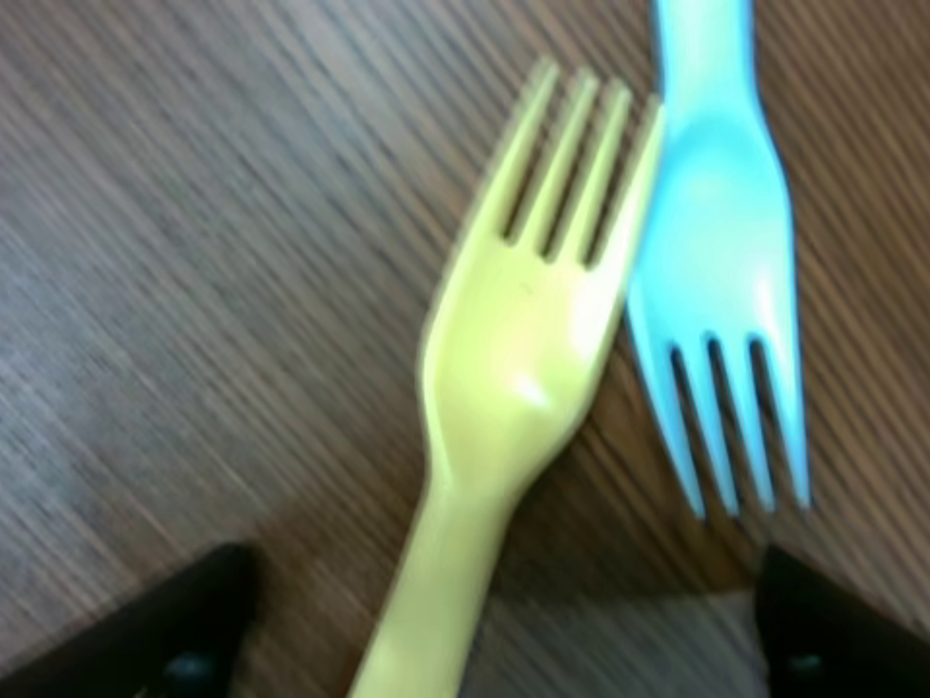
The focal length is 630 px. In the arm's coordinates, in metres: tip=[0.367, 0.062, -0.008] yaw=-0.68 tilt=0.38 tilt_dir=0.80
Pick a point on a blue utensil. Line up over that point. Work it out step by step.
Blue utensil: pixel (712, 289)
Going straight down, the gripper lands at: (498, 573)
Error right in the picture ~ 0.031 m
Error up in the picture ~ 0.043 m
Picture right, in the arm's axes = (cos(yaw), sin(yaw)) = (cos(-0.68), sin(-0.68)) = (0.778, -0.629)
Picture up, in the arm's axes = (-sin(yaw), cos(yaw)) = (0.629, 0.778)
Move = error right * picture right + error up * picture up = 0.031 * (0.778, -0.629) + 0.043 * (0.629, 0.778) = (0.051, 0.014) m
Goal = tip + move = (0.367, 0.062) + (0.051, 0.014) = (0.418, 0.076) m
Distance to move = sqrt(0.051**2 + 0.014**2) = 0.053 m
Already lined up (within 0.02 m)? 0.053 >= 0.02, so no
